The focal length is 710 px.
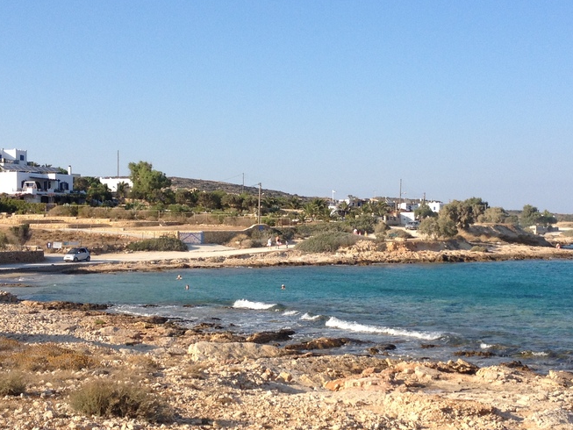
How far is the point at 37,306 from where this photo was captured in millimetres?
31928

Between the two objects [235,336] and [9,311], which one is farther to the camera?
[9,311]

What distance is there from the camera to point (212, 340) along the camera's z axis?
23360mm

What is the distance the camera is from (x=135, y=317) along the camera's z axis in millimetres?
29014

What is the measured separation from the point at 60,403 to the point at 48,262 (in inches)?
1878

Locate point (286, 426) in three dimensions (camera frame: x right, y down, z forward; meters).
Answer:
(0.01, 3.41, 11.38)

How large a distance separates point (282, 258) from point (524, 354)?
146 ft

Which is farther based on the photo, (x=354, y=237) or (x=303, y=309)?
(x=354, y=237)

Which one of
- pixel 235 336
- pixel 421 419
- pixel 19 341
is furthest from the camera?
pixel 235 336

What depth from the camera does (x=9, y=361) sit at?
52.6 ft

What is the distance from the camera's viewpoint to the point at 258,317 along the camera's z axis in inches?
1213

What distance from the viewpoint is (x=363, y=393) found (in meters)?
14.8

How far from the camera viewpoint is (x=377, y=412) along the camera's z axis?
41.2ft

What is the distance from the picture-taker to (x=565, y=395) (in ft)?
49.0

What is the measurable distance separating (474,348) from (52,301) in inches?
844

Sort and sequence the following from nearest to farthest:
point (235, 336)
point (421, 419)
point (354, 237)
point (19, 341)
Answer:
point (421, 419) < point (19, 341) < point (235, 336) < point (354, 237)

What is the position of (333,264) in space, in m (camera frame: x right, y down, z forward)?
(4.28, 4.58, 64.60)

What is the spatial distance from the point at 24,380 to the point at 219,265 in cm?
4559

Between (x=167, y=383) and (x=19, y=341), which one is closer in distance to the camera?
(x=167, y=383)

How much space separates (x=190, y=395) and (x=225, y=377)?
7.38 ft

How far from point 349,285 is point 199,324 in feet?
64.6

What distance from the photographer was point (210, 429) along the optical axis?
11.0 meters

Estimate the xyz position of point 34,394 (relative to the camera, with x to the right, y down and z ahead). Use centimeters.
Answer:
(-444, 319, 1271)
